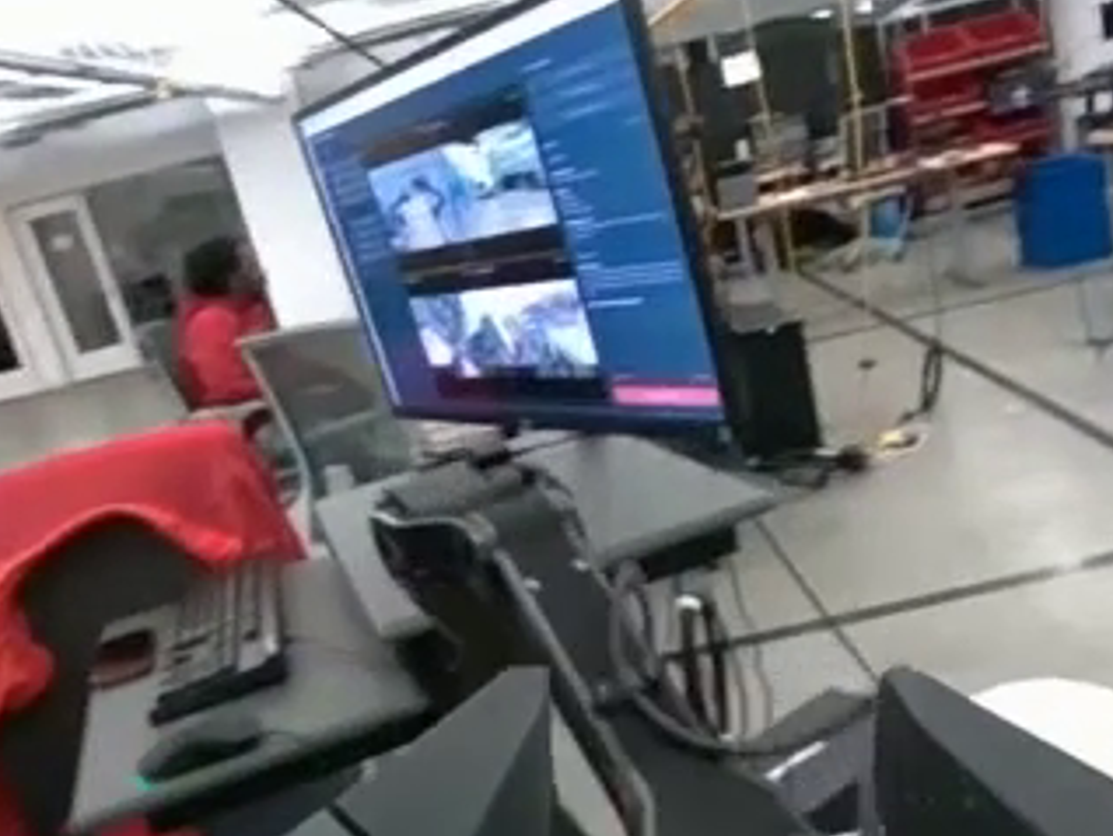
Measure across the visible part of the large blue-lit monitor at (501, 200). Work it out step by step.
Real size: about 41.4 cm
Opposite edges: (460, 33), (557, 424)
Size in pixels = sqrt((557 - 460)^2 + (424 - 33)^2) = 403 px
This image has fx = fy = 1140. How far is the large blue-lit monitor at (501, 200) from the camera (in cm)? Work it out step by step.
Depth = focal length * real size / size in pixels = 1140 * 41.4 / 403 = 117.1 cm
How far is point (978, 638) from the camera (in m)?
2.983
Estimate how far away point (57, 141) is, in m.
4.903
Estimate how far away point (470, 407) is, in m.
1.423
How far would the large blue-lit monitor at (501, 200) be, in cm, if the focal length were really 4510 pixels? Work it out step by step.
Depth = focal length * real size / size in pixels = 4510 * 41.4 / 403 = 463.3 cm
